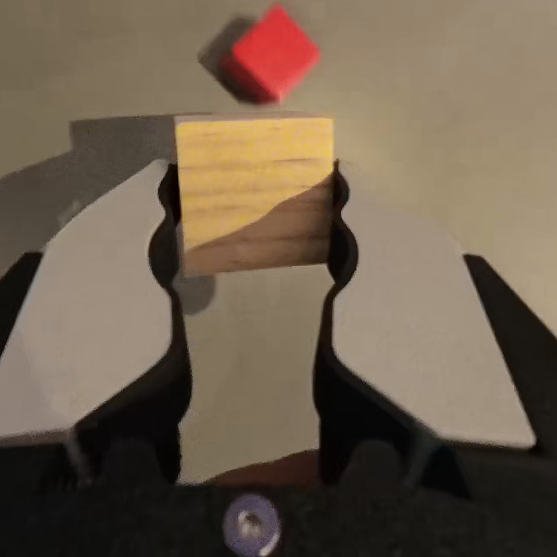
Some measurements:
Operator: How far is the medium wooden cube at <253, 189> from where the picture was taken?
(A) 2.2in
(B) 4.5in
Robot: B
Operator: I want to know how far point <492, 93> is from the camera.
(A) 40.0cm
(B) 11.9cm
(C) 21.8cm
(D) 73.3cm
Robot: C
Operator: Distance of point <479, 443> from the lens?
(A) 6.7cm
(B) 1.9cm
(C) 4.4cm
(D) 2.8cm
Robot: A
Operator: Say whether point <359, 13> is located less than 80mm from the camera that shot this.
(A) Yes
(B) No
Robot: B
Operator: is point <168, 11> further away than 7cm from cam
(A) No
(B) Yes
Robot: B
